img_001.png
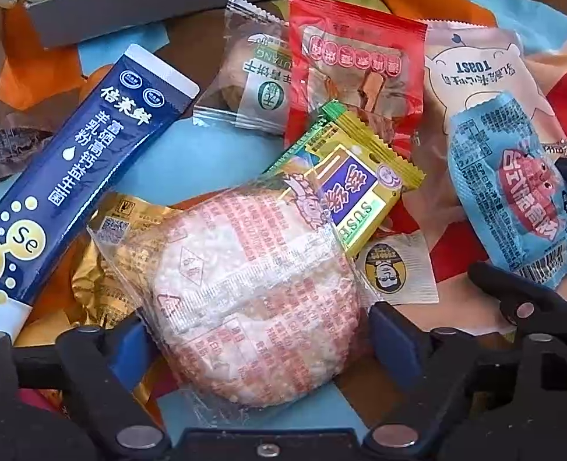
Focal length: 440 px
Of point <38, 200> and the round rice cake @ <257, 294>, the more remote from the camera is point <38, 200>.
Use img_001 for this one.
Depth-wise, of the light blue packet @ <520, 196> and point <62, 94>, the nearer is the light blue packet @ <520, 196>.
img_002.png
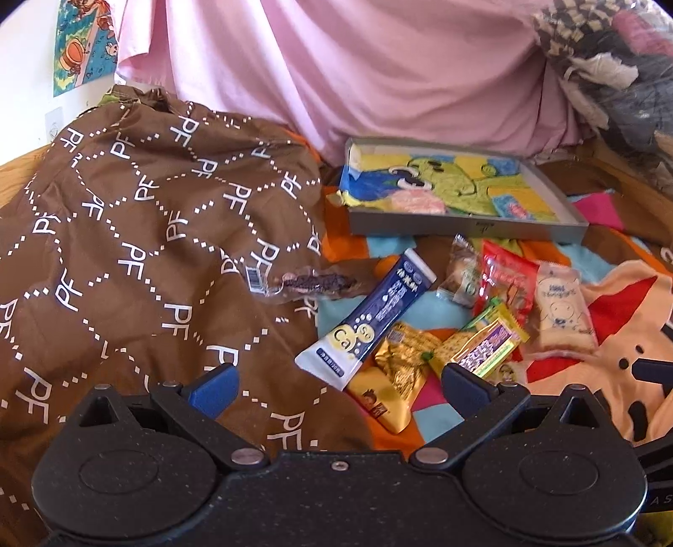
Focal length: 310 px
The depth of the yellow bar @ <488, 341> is 27 centimeters.
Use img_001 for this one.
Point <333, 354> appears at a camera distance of 14 centimeters.
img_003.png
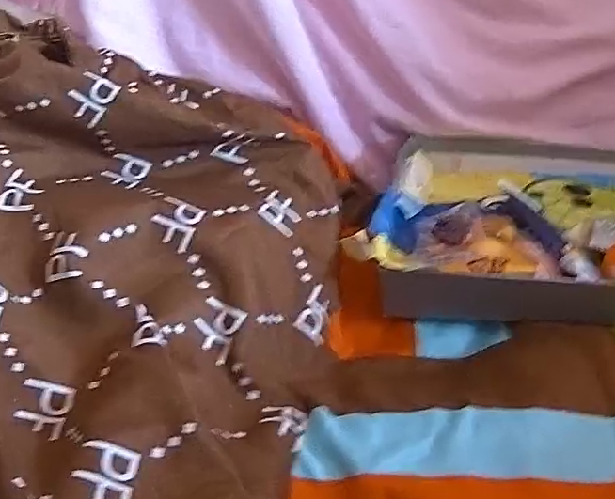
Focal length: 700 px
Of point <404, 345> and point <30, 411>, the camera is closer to point <30, 411>.
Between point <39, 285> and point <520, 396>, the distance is 28 centimeters.
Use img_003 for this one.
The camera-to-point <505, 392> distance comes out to 38 centimeters.
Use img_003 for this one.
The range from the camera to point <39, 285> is 38 centimeters.
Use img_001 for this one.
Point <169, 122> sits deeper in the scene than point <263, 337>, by 7 centimeters.
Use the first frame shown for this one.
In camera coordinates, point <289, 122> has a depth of 20 centimeters.
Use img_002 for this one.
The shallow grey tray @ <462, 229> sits 36 centimeters from the camera.
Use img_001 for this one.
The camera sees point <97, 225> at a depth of 18 centimeters.
